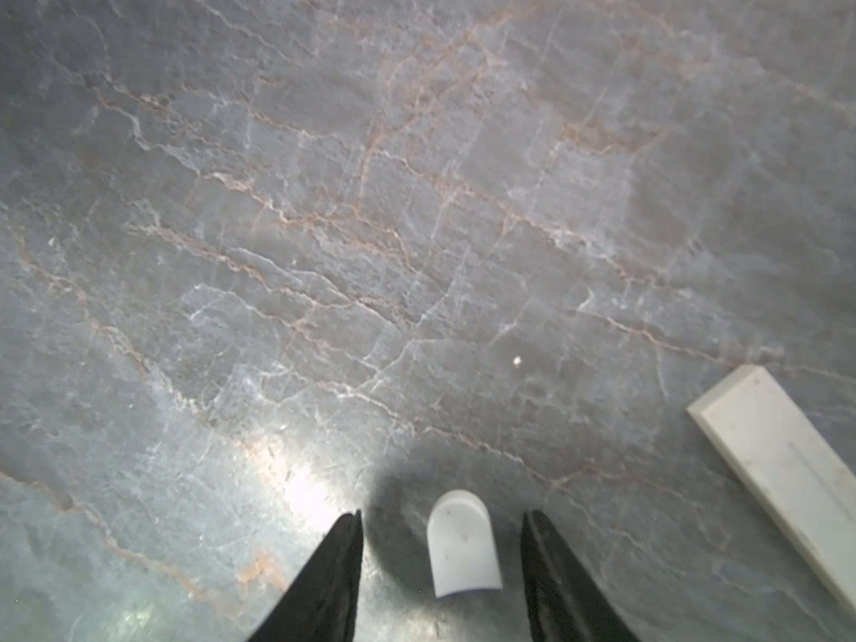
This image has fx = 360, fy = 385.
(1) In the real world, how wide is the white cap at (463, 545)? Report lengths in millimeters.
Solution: 17 millimeters
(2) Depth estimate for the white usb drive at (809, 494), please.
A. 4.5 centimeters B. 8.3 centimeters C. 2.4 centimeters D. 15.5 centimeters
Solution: B.
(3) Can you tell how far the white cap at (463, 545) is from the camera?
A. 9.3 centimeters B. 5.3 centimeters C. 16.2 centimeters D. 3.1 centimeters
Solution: A.
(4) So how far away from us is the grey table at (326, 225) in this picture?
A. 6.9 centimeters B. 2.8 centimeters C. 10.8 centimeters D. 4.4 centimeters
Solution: C.
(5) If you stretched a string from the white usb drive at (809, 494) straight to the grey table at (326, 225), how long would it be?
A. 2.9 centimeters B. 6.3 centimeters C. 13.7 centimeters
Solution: C.
